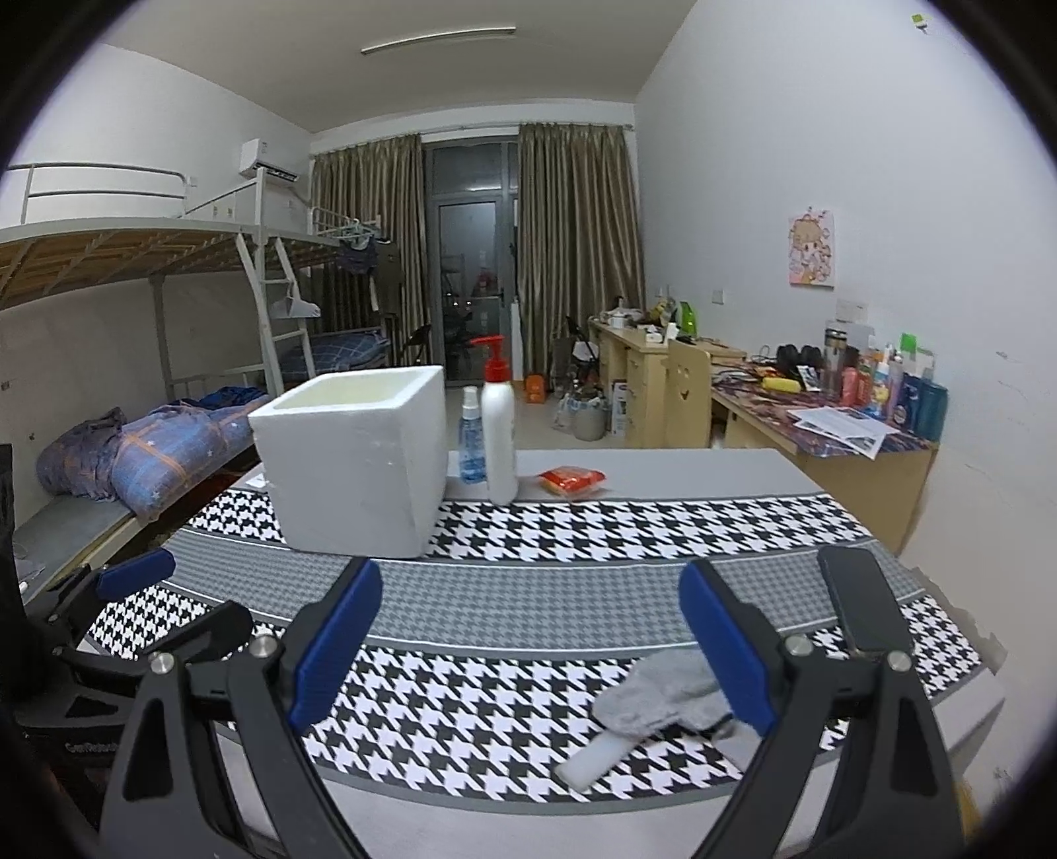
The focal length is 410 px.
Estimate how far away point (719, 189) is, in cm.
179.1
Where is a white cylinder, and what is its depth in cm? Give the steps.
Position in the image: (497, 395)
Endpoints: (497, 382), (500, 505)
Size in pixels = sqrt((500 - 497)**2 + (505 - 382)**2) = 123 px
True size ~ 14.7 cm
Depth = focal length * true size / size in pixels = 410 * 14.7 / 123 = 49.0 cm
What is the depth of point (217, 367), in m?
2.320
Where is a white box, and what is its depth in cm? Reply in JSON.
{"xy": [354, 448], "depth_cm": 34.1}
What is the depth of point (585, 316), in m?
3.729
